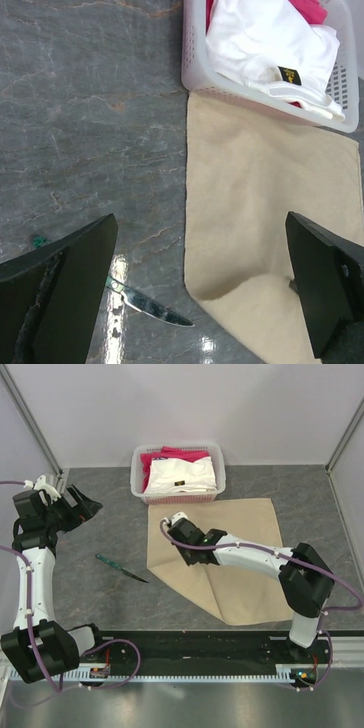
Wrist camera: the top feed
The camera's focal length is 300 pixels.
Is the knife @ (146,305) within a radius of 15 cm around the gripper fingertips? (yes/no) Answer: no
